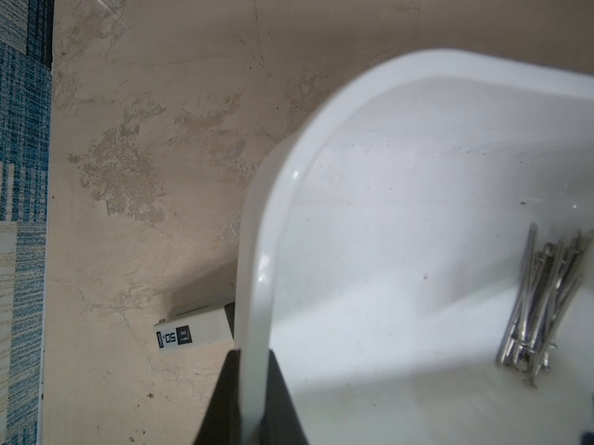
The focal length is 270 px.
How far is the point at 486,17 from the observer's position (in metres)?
0.224

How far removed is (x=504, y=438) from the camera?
17.4cm

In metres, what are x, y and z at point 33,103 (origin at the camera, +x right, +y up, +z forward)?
(-0.346, 0.147, 0.296)

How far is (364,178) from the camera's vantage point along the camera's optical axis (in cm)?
13.6

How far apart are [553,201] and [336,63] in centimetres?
17.6

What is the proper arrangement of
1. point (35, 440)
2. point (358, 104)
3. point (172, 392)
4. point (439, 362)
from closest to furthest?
point (358, 104), point (439, 362), point (172, 392), point (35, 440)

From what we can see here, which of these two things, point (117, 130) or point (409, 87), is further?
point (117, 130)

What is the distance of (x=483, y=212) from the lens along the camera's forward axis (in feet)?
0.572

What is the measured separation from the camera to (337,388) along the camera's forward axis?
0.506ft

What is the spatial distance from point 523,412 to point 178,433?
27.0cm

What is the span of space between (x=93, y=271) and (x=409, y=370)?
303mm

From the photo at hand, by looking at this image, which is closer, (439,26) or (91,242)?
(439,26)

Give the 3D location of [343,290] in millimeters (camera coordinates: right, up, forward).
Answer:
(23, -33, 145)

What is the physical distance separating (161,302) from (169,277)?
25mm

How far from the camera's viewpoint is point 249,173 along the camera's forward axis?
0.798 ft

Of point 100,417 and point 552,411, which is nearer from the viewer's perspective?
point 552,411

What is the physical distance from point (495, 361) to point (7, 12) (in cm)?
58.8

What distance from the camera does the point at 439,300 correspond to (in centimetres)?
17.6

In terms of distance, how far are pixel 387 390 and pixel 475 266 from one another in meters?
0.087

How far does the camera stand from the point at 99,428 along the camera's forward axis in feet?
0.855

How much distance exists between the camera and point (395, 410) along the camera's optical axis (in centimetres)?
16.3

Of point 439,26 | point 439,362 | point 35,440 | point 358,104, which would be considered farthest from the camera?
point 35,440

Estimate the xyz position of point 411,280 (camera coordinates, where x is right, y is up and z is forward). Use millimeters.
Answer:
(62, -30, 163)
